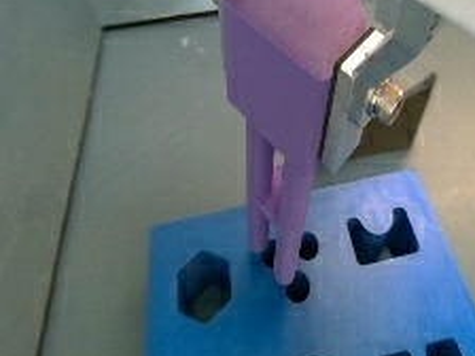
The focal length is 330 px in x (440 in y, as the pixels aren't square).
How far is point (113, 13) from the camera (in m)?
0.491
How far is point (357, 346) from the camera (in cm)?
22.0
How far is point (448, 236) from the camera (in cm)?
31.1
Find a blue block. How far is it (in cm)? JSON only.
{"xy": [399, 342], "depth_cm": 22.0}
